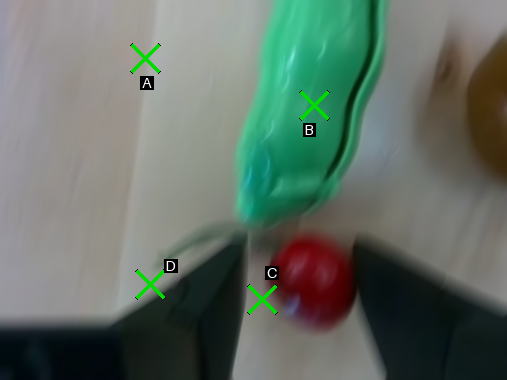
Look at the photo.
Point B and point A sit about 0.056 m from each other.
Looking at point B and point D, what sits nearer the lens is point B.
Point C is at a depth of 0.114 m.
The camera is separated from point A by 0.106 m.
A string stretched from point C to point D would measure 0.037 m.
